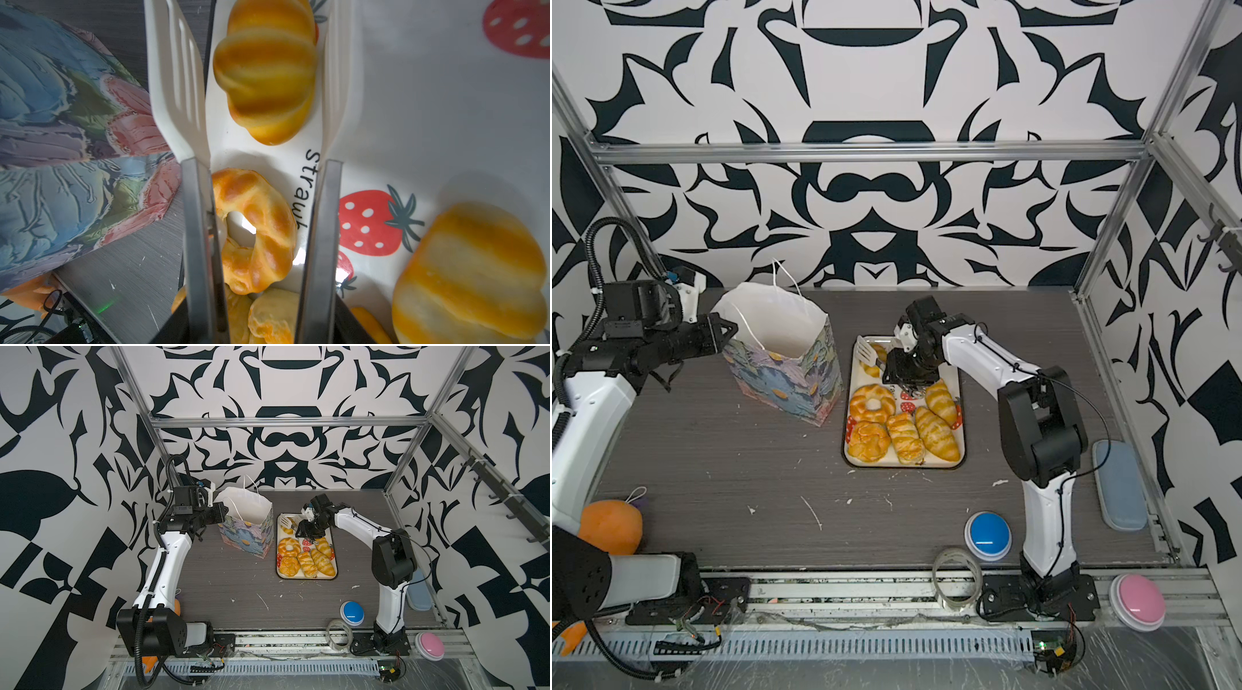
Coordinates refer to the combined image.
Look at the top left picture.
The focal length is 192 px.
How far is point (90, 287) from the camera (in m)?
0.378
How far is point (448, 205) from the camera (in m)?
0.116
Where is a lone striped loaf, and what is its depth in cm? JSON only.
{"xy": [265, 70], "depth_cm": 11.3}
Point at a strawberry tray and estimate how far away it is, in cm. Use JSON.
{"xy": [417, 104], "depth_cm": 11.4}
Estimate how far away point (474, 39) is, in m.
0.099
